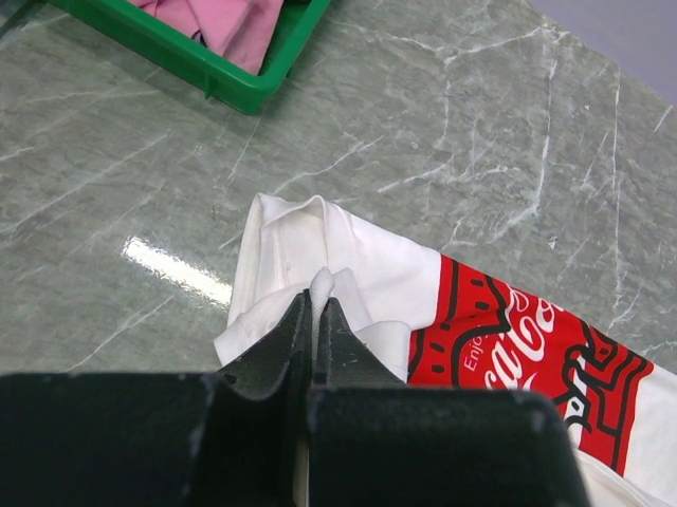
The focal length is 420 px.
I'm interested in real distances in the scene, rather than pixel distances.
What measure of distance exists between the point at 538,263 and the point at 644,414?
0.184m

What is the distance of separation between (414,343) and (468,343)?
56 mm

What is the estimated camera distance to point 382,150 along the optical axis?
39.0 centimetres

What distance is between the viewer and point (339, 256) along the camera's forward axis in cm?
34.6

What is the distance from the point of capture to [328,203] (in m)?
0.341

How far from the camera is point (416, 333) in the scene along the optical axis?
35.1 centimetres

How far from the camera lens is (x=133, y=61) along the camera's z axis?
0.337 metres

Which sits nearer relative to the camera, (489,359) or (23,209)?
(23,209)

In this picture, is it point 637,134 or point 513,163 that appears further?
point 637,134

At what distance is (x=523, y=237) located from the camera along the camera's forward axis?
16.42 inches

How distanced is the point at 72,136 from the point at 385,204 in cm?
25.7

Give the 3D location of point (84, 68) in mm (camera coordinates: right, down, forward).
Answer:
(-200, -149, 324)

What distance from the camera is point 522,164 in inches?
17.31

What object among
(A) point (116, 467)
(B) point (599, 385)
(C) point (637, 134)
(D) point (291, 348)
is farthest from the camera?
(C) point (637, 134)

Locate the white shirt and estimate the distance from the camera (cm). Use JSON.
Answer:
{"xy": [370, 265], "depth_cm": 35.4}

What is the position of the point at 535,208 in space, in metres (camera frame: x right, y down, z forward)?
(0.208, -0.050, 0.431)

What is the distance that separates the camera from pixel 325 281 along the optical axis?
151mm

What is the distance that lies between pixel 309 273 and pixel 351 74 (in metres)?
0.203
